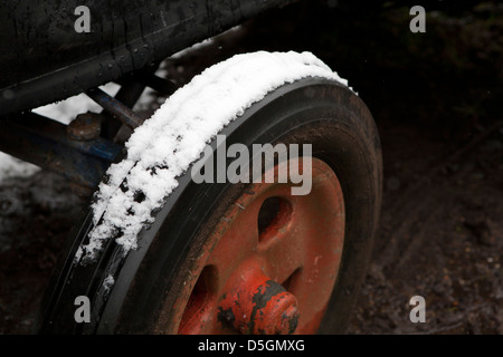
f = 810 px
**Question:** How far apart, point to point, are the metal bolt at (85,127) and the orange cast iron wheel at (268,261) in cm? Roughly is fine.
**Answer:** 28

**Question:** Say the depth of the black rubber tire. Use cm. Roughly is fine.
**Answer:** 84

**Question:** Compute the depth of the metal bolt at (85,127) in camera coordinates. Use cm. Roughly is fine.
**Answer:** 97

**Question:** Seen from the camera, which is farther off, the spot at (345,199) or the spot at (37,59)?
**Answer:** spot at (345,199)

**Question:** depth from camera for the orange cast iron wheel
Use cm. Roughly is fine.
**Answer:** 103

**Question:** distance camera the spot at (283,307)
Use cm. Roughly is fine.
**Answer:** 96

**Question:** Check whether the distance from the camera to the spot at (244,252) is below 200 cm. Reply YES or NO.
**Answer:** YES

